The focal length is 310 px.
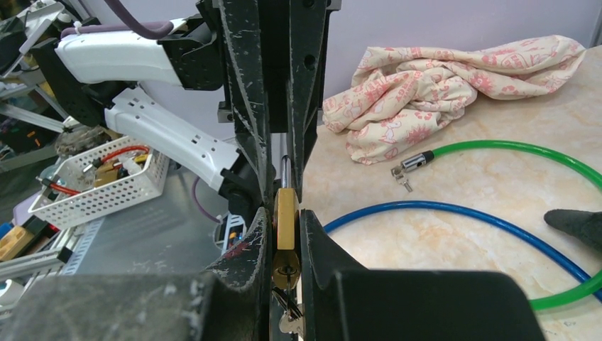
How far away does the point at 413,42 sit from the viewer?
66.8cm

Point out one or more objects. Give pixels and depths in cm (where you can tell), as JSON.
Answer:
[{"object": "key", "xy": [285, 319]}, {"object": "brass padlock", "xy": [286, 220], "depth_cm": 12.2}]

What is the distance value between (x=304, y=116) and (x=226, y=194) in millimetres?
323

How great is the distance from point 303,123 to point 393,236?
1.147 feet

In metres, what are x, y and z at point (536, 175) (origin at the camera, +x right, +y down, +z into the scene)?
(0.363, 0.005, 0.468)

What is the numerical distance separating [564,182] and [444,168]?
0.540ft

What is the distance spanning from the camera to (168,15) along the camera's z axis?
610 mm

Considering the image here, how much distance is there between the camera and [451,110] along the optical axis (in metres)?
0.56

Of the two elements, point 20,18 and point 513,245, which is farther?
point 20,18

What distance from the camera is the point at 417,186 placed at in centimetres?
52.6

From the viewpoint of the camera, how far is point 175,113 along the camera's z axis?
2.492ft

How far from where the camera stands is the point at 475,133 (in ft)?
1.86

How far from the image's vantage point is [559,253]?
374mm

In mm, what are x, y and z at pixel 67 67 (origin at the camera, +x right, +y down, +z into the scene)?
(-290, -130, 375)

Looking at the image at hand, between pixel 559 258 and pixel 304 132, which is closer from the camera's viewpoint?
pixel 304 132

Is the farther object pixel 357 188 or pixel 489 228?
pixel 357 188

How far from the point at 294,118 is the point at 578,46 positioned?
1.976 ft

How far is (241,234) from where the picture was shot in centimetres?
56.5
